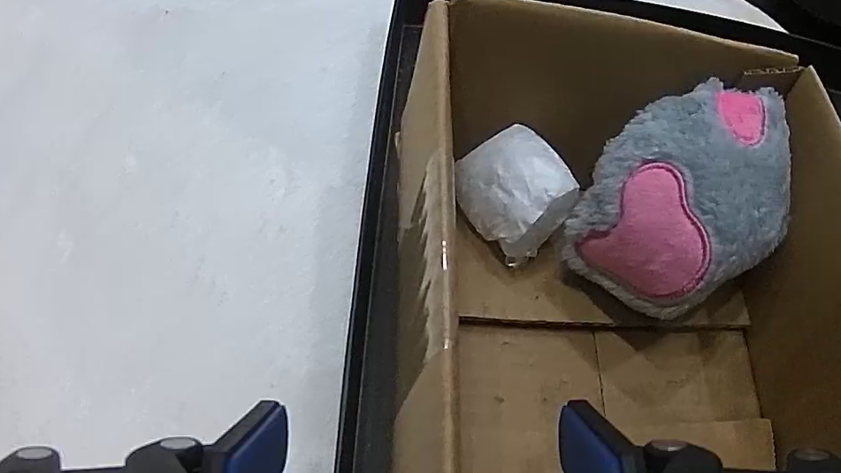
How much jaw opening does the white roll near column 514, row 183 require? Measure in millimeters. Answer: 43 mm.
Please tell me the depth of the cardboard box near column 809, row 354 as seen from the camera. Measure in millimeters. Answer: 216 mm.
what is distance between the cardboard box near column 809, row 354 and the white roll near column 514, row 183
Measure in millimeters. Answer: 131 mm.
What depth would a depth sensor at the camera report for the white roll near column 514, row 183? Measure in millimeters. Answer: 243 mm.
